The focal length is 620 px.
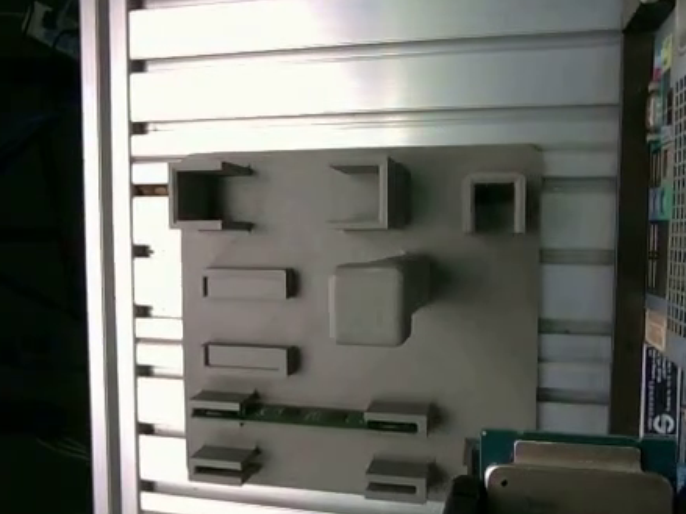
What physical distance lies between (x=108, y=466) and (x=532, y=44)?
36.8 centimetres

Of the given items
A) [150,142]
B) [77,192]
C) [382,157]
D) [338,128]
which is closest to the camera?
[382,157]

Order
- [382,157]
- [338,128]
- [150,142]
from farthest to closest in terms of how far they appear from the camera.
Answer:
[150,142]
[338,128]
[382,157]

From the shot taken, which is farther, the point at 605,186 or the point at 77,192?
the point at 77,192

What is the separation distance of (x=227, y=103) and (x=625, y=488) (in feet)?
1.025

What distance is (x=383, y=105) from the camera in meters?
0.356

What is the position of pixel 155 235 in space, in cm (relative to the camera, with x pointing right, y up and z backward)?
(-11.9, 1.4, -39.5)

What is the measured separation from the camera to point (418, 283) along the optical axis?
0.268m

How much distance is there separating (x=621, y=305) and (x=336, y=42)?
213mm

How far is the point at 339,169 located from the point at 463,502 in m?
0.227

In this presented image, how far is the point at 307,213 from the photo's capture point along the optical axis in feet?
1.188

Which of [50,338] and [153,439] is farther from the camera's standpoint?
[50,338]

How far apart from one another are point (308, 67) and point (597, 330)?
22.0cm

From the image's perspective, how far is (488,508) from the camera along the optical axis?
14.5cm

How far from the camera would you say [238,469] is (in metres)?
0.355

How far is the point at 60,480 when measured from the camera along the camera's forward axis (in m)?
1.324

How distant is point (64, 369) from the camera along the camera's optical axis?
4.295ft

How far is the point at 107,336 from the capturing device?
40.5 cm

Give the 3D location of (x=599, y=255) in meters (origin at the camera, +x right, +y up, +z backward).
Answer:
(0.136, 0.001, -0.325)

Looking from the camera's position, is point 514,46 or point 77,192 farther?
point 77,192

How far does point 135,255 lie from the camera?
1.314 ft

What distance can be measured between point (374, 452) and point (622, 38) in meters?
0.263

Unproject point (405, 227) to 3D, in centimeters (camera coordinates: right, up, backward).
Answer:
(3.5, 1.7, -34.8)
